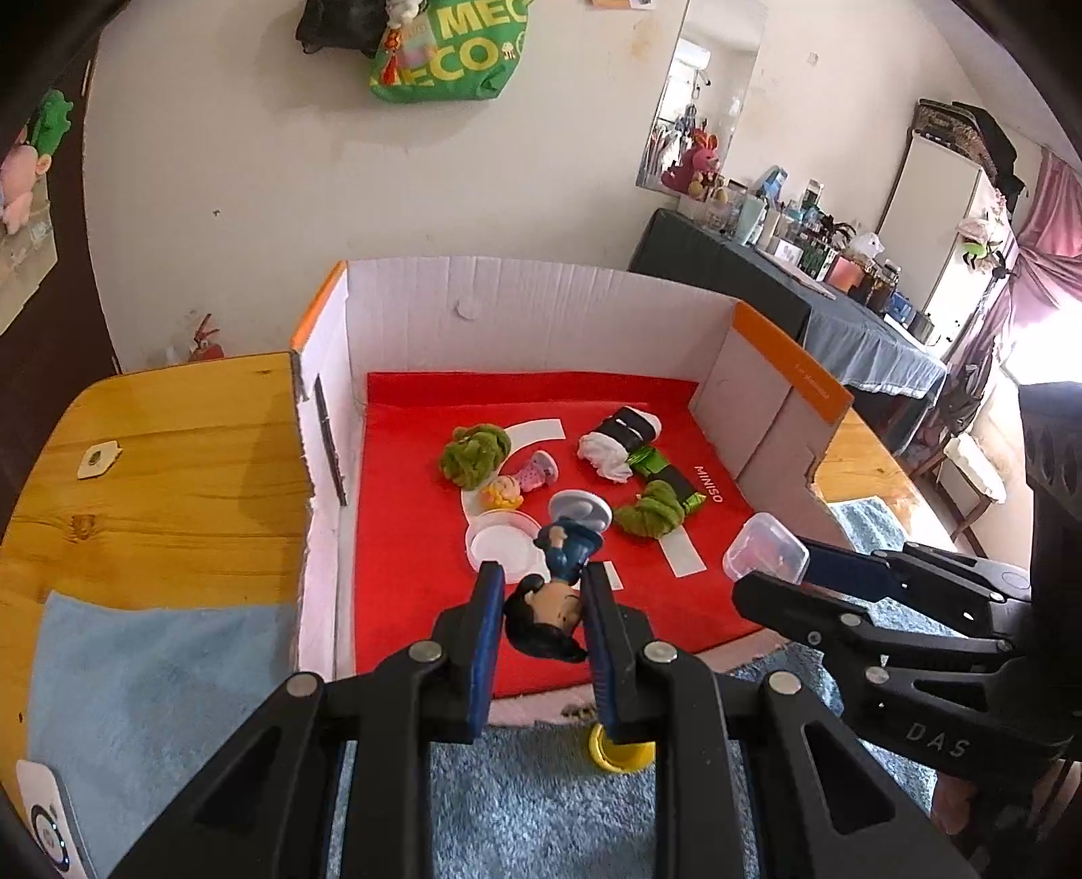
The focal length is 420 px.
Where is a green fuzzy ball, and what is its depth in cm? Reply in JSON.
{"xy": [479, 449], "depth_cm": 22.5}
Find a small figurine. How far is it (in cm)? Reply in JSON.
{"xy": [505, 492], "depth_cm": 22.1}
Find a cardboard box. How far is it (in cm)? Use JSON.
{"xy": [768, 407], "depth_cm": 25.4}
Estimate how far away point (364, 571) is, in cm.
18.7
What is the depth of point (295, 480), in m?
0.224
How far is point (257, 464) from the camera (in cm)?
22.6
